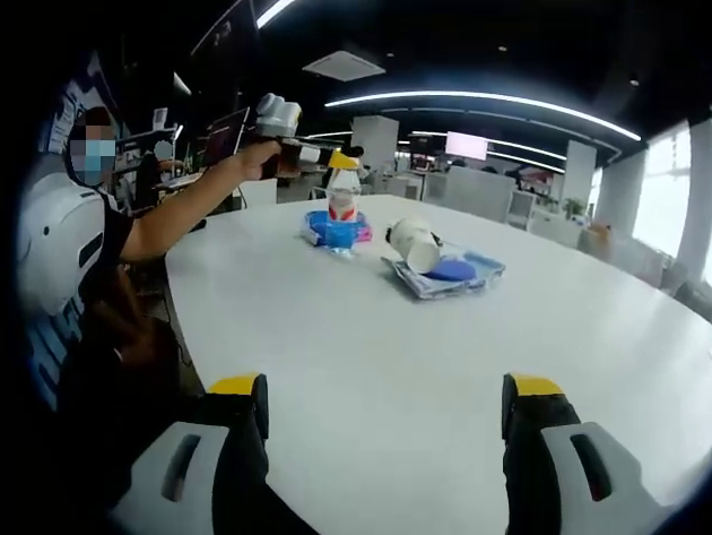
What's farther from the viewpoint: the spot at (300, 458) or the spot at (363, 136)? the spot at (363, 136)
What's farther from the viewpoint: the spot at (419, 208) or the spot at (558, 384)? the spot at (419, 208)
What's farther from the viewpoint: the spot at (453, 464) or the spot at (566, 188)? the spot at (566, 188)
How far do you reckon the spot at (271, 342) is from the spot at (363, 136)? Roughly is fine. 5.79 m
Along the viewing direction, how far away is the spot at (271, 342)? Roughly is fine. 0.23 m
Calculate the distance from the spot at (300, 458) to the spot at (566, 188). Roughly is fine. 6.03 m
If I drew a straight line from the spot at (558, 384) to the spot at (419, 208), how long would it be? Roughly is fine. 0.92 m
